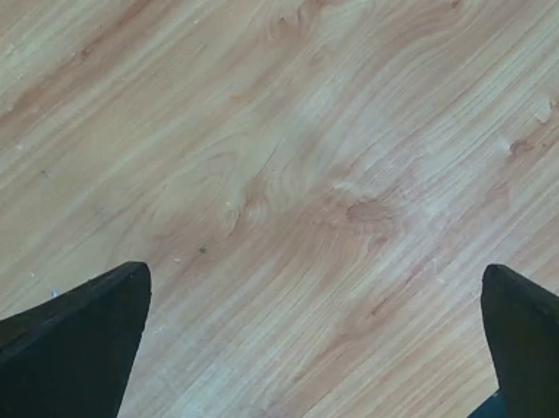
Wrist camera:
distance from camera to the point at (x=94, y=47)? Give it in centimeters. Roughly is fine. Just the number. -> 27
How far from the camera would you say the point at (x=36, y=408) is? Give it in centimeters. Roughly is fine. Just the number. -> 10
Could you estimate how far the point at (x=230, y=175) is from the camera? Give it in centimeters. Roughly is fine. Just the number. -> 27
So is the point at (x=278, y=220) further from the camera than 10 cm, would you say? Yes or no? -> yes
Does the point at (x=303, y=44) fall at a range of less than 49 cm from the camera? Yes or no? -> yes
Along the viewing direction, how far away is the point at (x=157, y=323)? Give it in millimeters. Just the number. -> 277
